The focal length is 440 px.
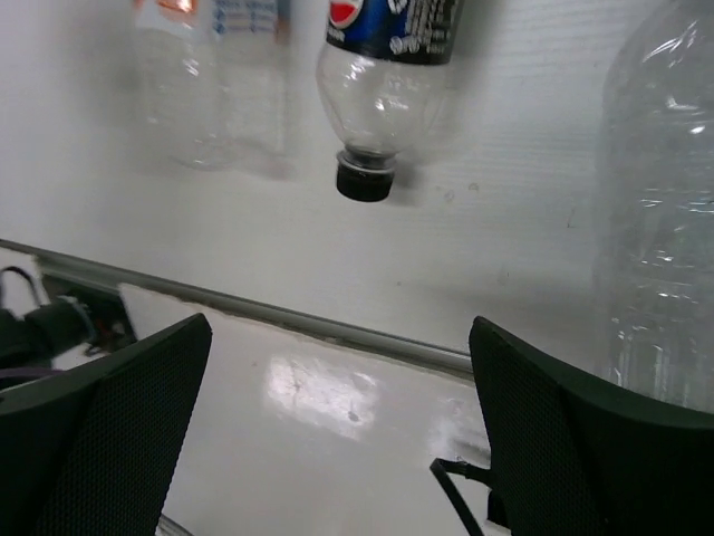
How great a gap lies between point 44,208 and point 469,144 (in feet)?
1.686

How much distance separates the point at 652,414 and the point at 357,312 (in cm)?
24.7

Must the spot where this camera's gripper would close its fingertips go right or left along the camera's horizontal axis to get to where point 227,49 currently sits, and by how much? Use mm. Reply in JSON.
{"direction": "left", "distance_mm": 60}

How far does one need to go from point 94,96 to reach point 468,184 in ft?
1.076

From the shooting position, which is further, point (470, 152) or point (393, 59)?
point (470, 152)

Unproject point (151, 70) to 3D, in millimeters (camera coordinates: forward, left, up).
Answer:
(316, 151, 149)

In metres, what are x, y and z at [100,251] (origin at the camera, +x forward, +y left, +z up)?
(0.481, 0.285, 0.025)

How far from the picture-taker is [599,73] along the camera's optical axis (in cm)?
17.8

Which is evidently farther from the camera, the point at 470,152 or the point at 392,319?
the point at 392,319

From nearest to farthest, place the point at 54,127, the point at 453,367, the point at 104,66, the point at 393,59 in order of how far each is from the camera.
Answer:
the point at 393,59 → the point at 453,367 → the point at 104,66 → the point at 54,127

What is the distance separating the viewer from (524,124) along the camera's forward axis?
0.660ft

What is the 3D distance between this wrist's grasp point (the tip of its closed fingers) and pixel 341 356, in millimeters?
190

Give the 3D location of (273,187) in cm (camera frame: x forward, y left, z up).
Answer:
(30.1, 5.8, 6.0)

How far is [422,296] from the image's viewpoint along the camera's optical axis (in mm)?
274

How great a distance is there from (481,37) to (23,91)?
1.467 feet

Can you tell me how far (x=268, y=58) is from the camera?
25.4cm

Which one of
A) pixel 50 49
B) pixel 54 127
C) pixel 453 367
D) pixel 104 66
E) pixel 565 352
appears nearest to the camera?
pixel 565 352

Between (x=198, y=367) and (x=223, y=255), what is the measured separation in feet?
0.775

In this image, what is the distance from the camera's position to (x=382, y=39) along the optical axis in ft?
0.548

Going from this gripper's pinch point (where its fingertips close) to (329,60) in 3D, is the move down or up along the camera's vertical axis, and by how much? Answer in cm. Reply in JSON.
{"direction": "up", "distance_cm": 10.7}

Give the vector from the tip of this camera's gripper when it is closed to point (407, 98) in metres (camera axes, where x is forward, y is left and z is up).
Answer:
(0.035, -0.028, 0.091)

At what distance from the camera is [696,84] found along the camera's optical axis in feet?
0.531

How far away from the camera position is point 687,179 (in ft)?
0.572

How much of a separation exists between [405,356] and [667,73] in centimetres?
21.2

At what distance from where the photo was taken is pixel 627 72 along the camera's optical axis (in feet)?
0.567

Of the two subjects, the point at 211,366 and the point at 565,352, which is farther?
the point at 211,366

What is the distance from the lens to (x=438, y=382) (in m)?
0.294
